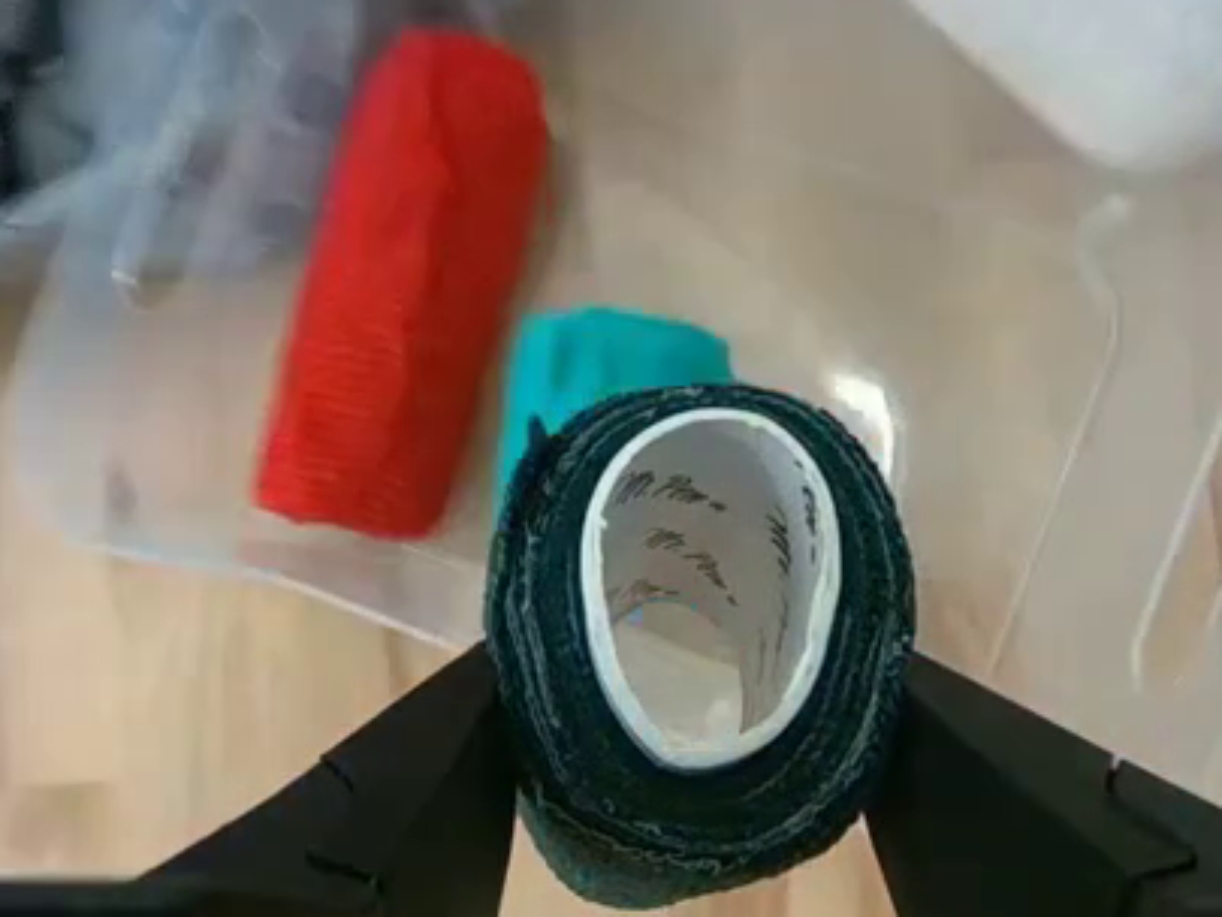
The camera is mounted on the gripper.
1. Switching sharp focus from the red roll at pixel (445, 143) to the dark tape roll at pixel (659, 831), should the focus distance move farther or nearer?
Nearer
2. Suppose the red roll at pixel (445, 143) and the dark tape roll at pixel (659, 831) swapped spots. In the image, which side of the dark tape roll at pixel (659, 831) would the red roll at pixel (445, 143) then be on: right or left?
Right
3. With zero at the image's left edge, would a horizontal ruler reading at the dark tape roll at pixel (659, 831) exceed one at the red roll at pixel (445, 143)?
Yes
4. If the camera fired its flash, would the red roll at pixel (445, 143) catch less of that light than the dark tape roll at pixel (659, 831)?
Yes
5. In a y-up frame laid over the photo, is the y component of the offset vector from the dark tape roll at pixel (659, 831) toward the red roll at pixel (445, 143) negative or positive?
Positive
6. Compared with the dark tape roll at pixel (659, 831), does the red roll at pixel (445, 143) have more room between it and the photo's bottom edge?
Yes
